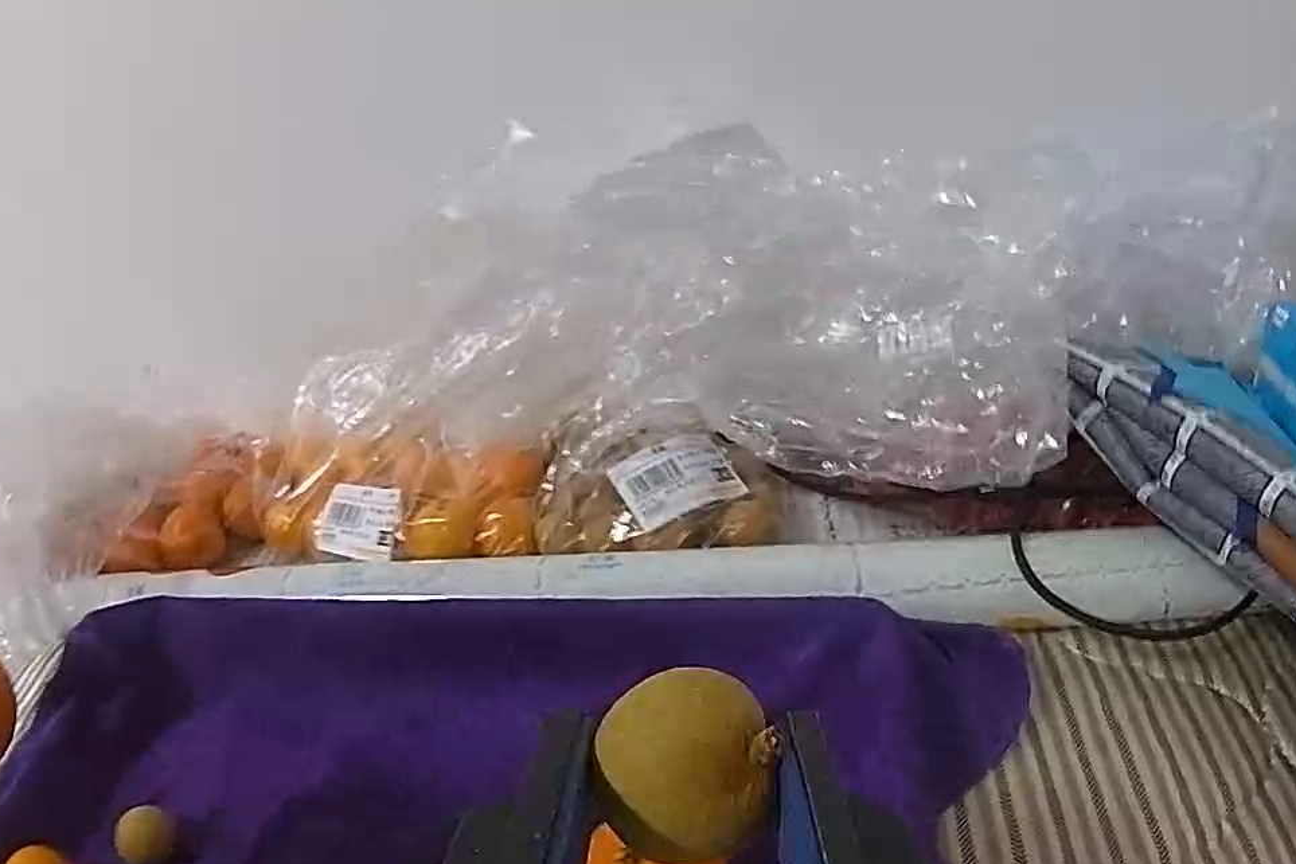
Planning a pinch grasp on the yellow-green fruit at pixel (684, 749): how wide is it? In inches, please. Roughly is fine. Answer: 1 inch.
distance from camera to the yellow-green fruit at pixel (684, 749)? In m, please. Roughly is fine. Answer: 0.11 meters.
